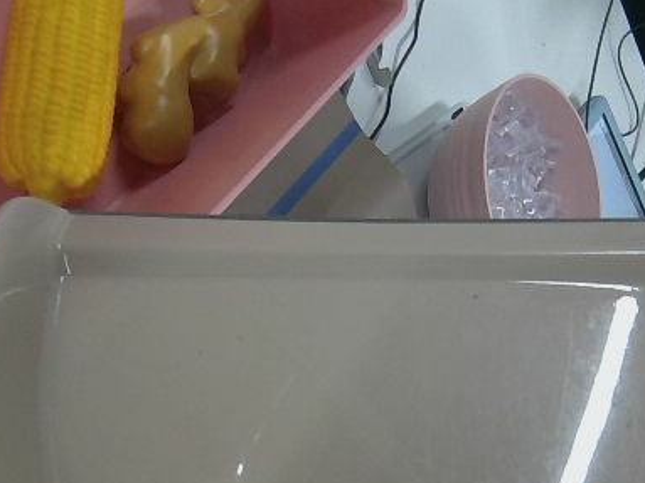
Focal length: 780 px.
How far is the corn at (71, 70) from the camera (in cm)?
33.8
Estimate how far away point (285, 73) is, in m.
0.45
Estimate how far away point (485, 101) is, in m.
0.64
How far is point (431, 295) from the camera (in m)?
0.25
